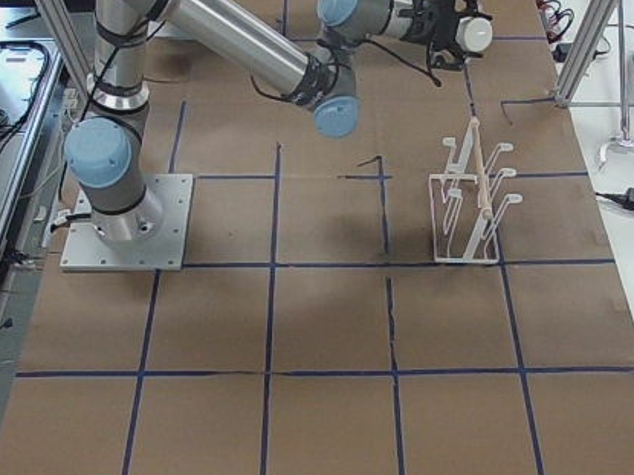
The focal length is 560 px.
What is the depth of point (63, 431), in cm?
100.8
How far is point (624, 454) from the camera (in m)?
0.98
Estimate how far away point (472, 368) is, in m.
1.06
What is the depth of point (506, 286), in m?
1.15
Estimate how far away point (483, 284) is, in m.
1.15
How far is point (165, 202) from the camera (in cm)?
123.6
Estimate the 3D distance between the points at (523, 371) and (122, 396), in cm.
74.6
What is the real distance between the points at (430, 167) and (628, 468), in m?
0.73
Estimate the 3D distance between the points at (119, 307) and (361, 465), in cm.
56.8
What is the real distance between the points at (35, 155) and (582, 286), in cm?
209.1
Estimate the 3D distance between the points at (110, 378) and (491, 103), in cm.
108.9
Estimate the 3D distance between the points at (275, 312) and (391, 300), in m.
0.23
